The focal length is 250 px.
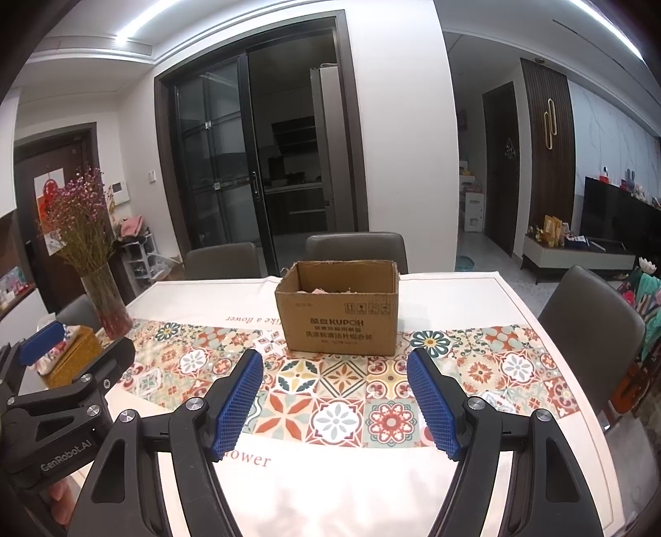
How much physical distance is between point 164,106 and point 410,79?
6.005ft

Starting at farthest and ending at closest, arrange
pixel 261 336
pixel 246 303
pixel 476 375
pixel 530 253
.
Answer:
pixel 530 253 → pixel 246 303 → pixel 261 336 → pixel 476 375

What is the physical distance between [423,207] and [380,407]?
4.461 feet

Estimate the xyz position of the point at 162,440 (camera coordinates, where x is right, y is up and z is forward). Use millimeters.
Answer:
(-61, -55, 62)

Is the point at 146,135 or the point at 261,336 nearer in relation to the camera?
the point at 261,336

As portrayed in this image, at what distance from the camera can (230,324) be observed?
65.7 cm

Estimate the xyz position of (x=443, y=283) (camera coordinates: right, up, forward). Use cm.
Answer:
(33.8, 0.5, 74.1)

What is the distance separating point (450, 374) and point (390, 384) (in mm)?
120

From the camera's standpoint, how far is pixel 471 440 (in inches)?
2.43

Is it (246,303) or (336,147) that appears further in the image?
(336,147)

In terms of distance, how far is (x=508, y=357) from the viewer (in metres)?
0.43

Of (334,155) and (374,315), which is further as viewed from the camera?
(334,155)

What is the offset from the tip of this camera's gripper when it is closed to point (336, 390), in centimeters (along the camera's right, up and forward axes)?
(0.1, -15.6, 30.9)

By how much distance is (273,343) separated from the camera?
0.58 meters

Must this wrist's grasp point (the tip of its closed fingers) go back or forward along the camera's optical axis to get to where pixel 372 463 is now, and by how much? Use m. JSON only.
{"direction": "forward", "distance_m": 0.173}

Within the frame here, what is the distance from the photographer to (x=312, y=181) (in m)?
3.39

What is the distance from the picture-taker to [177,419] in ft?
0.22

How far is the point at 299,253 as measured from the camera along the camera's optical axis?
9.997 ft

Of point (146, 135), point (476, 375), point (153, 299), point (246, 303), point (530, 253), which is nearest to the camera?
point (476, 375)

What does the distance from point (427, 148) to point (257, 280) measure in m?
1.21

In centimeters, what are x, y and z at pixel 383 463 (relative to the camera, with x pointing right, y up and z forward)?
(7.0, -25.9, 29.9)

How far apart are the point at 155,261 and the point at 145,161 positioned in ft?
2.88

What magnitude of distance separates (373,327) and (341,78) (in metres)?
1.50

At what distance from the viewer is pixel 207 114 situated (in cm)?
140.6

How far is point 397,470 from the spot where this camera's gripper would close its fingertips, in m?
0.29

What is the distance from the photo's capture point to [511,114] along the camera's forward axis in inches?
73.09

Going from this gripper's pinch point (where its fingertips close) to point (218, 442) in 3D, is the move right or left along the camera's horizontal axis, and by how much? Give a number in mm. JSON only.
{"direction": "left", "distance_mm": 40}
